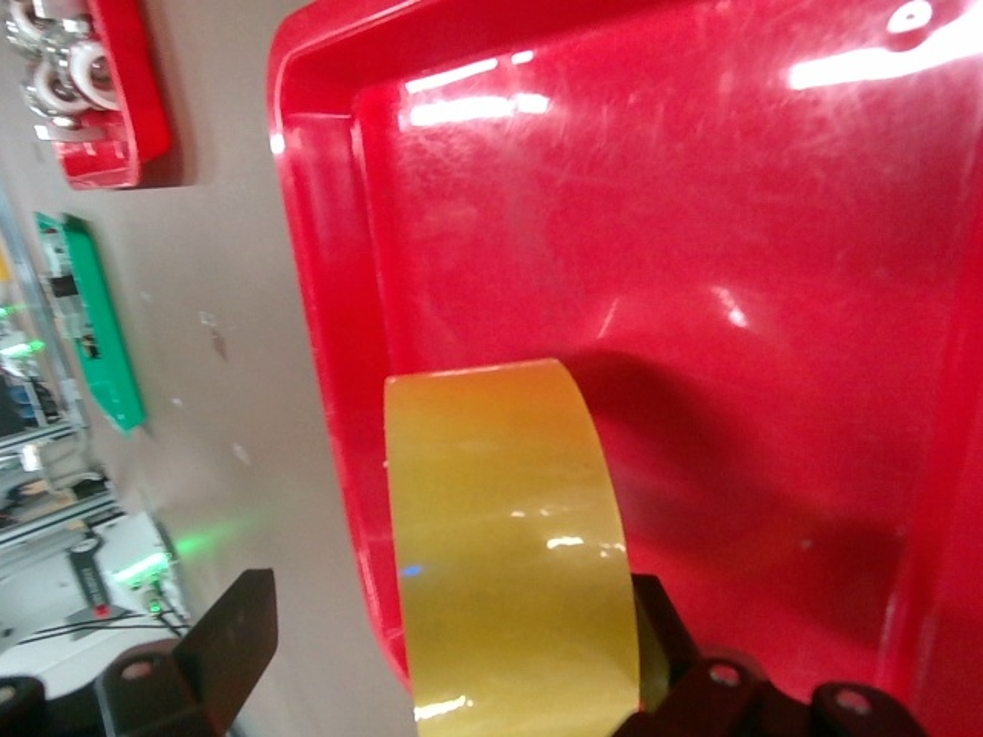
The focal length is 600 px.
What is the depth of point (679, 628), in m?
0.12
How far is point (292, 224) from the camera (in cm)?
26.3
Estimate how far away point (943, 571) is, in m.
0.13
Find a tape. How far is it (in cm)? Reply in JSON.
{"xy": [499, 538], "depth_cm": 12.7}
